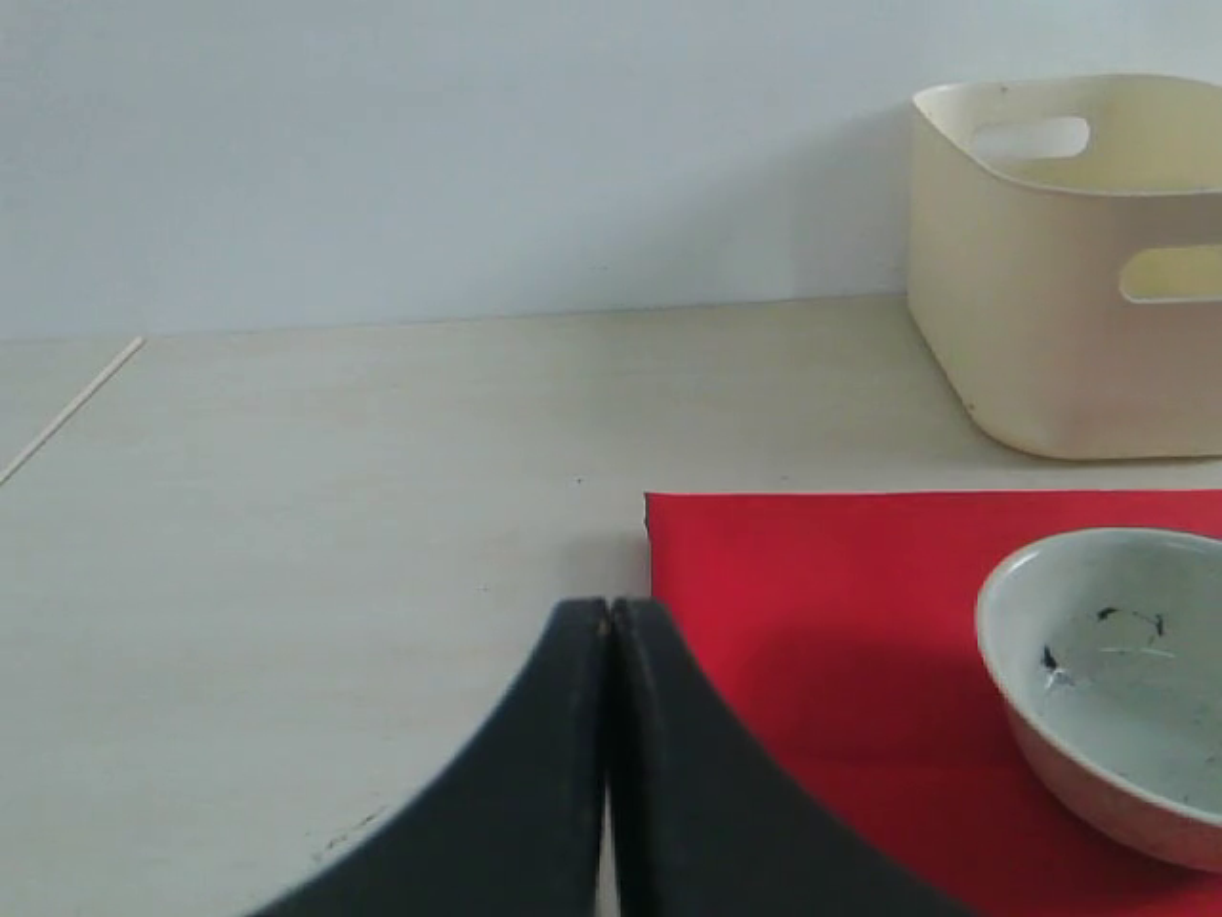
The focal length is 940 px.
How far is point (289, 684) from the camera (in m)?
0.394
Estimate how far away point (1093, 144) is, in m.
0.629
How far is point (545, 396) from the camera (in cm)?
59.5
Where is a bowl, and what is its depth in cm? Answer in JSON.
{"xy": [1117, 669], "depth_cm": 34.1}
